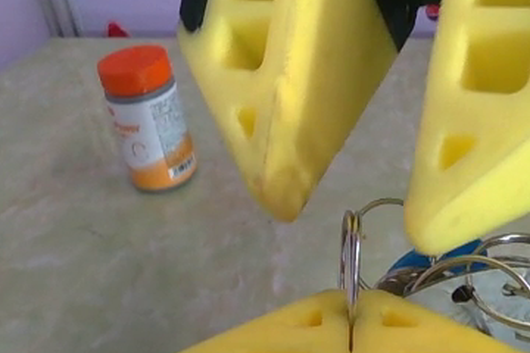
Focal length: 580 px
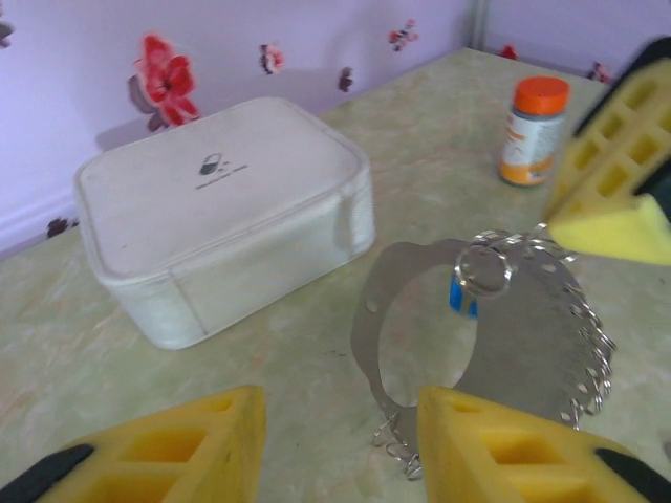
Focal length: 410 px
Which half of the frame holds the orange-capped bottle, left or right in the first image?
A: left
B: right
A

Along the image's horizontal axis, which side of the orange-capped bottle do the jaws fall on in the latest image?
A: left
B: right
A

